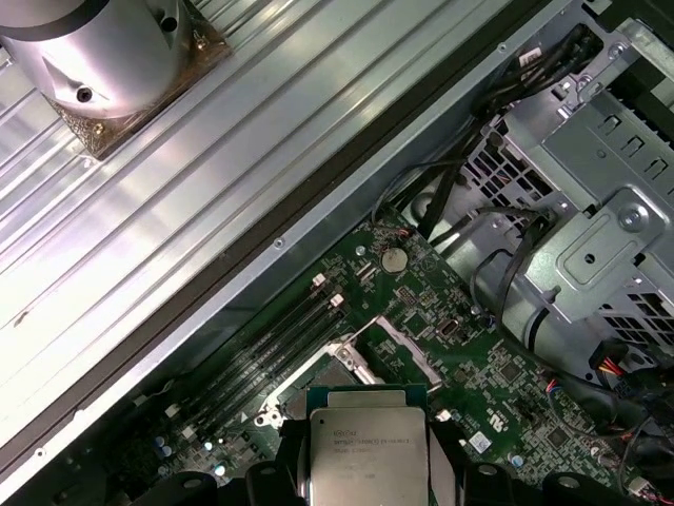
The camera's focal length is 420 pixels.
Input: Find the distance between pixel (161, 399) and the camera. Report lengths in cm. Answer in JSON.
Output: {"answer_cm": 32.5}
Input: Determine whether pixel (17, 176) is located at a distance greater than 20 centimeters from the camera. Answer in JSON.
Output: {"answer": true}
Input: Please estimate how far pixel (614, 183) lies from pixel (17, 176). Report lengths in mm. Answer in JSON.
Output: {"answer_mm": 483}
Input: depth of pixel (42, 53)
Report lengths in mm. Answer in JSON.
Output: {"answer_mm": 299}
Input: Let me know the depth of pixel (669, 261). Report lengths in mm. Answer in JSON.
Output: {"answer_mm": 244}
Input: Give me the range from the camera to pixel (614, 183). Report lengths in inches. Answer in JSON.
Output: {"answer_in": 9.8}
